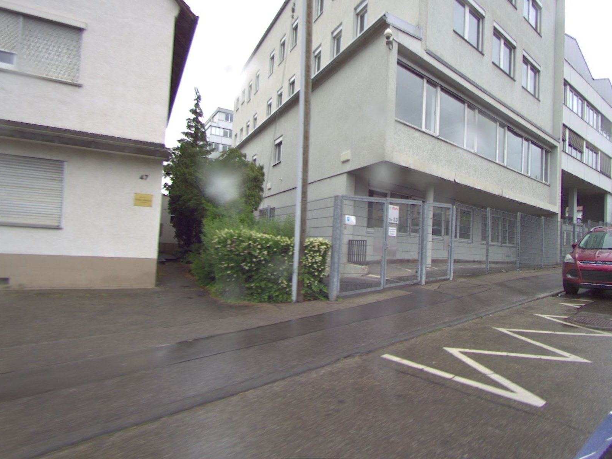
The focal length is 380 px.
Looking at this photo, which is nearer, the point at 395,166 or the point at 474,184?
the point at 395,166

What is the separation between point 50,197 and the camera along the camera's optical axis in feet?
28.6

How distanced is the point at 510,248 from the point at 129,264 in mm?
20105

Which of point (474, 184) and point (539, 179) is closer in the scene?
point (474, 184)

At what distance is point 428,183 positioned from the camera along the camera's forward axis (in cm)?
1370

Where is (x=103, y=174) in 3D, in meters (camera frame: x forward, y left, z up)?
(9.14, 4.80, 1.26)

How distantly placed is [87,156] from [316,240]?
18.9 ft

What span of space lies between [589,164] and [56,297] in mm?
37672

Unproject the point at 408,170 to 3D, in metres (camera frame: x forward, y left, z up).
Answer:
(12.11, -3.30, 1.82)

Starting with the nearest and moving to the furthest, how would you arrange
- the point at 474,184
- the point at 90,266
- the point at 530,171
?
the point at 90,266, the point at 474,184, the point at 530,171

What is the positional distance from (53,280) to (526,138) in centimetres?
1980

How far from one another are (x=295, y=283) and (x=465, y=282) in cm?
525

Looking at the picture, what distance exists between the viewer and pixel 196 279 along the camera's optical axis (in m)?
11.1

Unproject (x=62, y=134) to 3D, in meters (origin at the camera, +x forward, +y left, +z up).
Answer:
(8.67, 5.45, 2.05)

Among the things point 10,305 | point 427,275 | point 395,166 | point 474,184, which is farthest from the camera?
point 474,184

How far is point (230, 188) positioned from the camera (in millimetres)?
10760

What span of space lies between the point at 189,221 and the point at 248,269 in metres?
11.1

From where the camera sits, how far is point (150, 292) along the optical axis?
28.5ft

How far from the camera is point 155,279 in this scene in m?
10.7

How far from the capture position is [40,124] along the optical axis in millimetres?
8619

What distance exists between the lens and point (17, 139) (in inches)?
330

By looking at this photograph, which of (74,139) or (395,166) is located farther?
(395,166)

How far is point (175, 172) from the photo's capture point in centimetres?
1215
